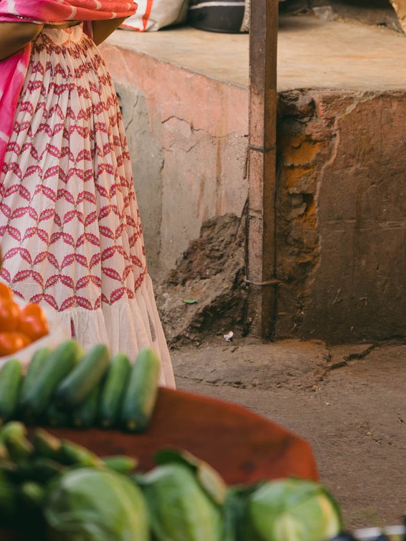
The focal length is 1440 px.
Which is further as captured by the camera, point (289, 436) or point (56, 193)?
point (56, 193)

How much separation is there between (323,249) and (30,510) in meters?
3.56

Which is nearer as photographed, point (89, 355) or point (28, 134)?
point (89, 355)

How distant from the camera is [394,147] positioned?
5.53 m

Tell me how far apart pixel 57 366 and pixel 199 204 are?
342 centimetres

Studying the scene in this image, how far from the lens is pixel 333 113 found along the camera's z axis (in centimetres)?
546

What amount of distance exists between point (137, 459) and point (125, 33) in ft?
14.2

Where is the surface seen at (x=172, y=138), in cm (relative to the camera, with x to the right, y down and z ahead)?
(-13, -55, 605)

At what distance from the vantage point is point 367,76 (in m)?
5.69

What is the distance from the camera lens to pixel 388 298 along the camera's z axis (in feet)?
18.9

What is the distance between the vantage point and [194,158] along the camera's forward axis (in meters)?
5.92

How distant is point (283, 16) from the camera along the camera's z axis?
711 cm

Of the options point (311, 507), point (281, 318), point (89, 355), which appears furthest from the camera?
point (281, 318)

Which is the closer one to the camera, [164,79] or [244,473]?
[244,473]

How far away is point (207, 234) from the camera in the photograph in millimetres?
5840

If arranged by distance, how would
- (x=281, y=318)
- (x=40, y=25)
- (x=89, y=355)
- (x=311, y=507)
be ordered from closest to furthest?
(x=311, y=507), (x=89, y=355), (x=40, y=25), (x=281, y=318)

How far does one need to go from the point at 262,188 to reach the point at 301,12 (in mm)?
1999

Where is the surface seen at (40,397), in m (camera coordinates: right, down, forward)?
(-0.28, 0.22, 2.49)

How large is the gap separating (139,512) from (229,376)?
3.39 m

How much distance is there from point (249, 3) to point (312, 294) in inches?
45.5

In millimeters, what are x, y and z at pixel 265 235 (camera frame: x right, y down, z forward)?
(238, -133, 5545)

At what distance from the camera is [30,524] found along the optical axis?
216 cm

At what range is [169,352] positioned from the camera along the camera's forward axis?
5.26m
